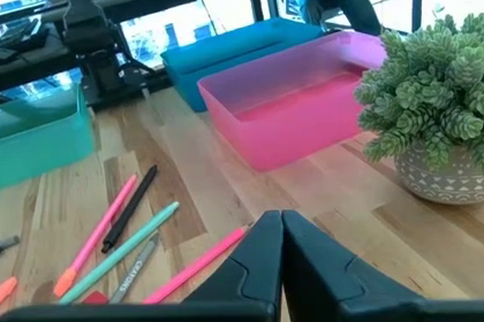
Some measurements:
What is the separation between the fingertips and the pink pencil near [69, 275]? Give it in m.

0.293 meters

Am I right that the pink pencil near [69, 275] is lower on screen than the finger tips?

yes

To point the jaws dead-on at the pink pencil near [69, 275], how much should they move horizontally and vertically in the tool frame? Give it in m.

0.171 meters left, 0.157 meters down

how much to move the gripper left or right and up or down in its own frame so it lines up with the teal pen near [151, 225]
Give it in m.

0.108 meters left, 0.134 meters down

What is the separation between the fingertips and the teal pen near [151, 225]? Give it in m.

0.284 meters

